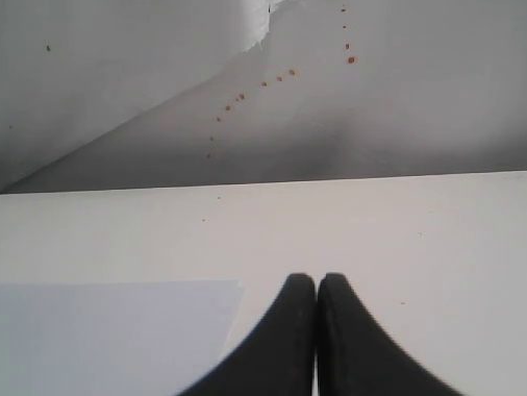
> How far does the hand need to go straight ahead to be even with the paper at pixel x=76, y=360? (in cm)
Approx. 28.8cm.
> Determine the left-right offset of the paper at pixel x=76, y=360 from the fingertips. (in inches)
Left 8.2in.
